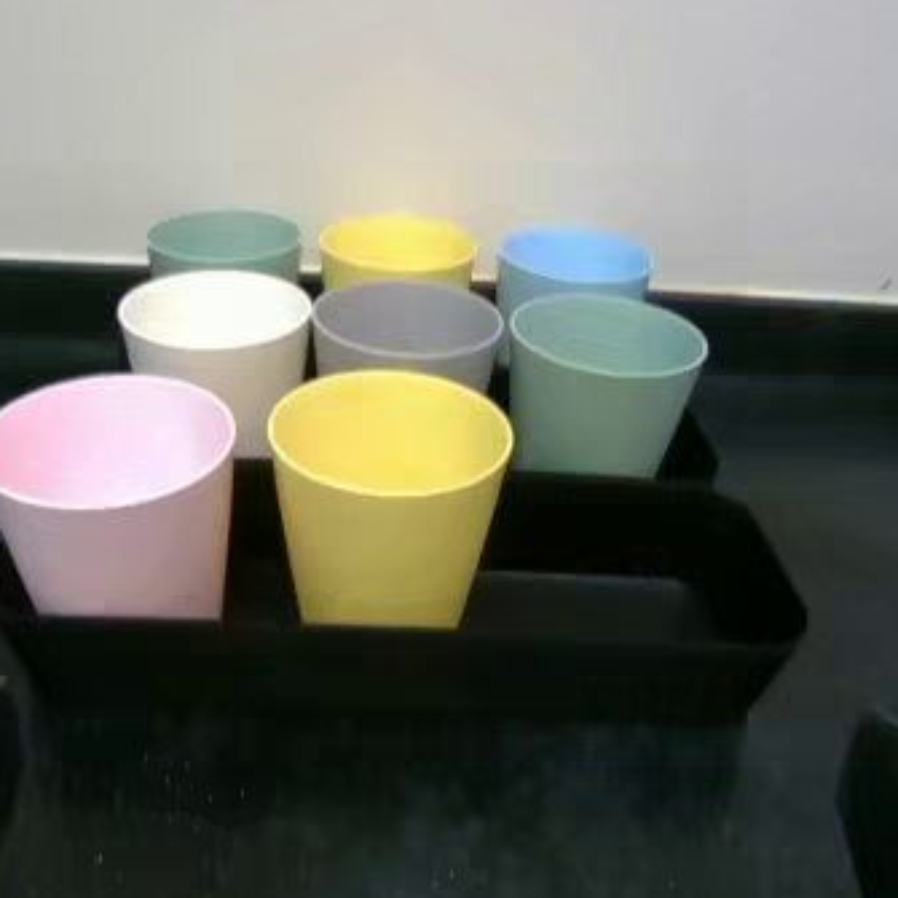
With respect to the picture, does the pink cup at (103, 454) head down or up to reach the black tray at (633, 615)? -> Down.
Is the black tray at (633, 615) to the right of the yellow cup at (390, 440) or to the left of it, in the image? -> Right.
Would a person carrying the black tray at (633, 615) over to the pink cup at (103, 454) have to move it toward the right or the left side of the photo? -> Left.
In this gripper camera view, is the yellow cup at (390, 440) too wide to fit between fingers that open to 10 cm? Reply YES or NO. -> NO.
In camera terms, the target is the green cup at (647, 347): what left/right, up/down and forward/back move should the yellow cup at (390, 440) make to get there? I need it in cm. -> 11 cm to the right, 4 cm up, 7 cm forward.
